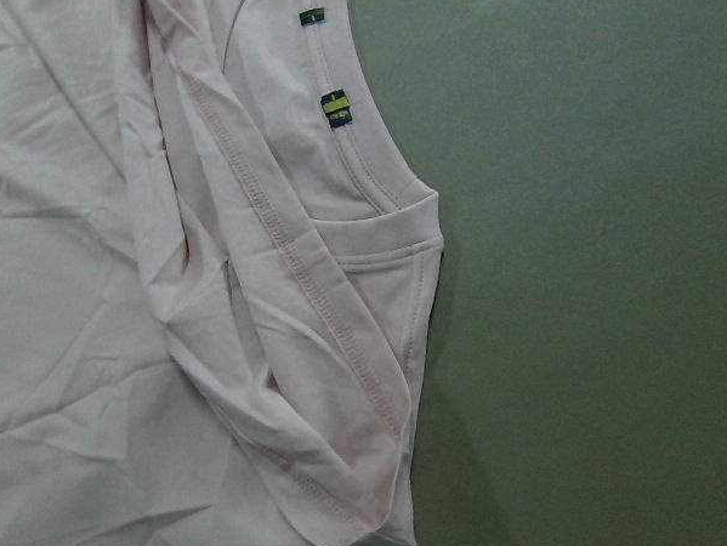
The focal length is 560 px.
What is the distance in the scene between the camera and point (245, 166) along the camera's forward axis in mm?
269

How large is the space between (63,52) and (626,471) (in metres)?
0.342

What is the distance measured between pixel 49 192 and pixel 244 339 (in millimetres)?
138

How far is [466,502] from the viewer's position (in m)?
0.230

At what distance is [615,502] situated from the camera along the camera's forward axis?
0.217 m

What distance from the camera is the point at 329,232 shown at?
0.257 meters

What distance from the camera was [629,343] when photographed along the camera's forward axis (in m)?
0.224

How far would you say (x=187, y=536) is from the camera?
0.252 m

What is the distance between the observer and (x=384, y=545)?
0.232 meters

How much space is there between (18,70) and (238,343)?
0.205 meters

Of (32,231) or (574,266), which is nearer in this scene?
(574,266)

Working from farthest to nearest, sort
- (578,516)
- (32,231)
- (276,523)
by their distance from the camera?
(32,231) > (276,523) > (578,516)

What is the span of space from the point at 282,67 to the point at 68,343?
174 mm

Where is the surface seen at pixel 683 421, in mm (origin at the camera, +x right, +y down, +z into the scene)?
(123, 57, 216)

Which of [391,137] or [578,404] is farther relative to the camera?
[391,137]

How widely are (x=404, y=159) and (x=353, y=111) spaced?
0.034m

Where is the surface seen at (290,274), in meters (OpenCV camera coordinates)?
(-0.034, 0.001, 0.258)

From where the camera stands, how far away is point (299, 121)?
0.268m

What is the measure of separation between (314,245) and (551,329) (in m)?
0.109

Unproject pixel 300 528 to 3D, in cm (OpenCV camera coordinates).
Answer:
(-2.7, 11.0, 24.1)

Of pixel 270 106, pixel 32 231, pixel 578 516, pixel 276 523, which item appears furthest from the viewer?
pixel 32 231

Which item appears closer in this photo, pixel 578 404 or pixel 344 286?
pixel 578 404

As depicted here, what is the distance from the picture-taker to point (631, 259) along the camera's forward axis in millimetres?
228
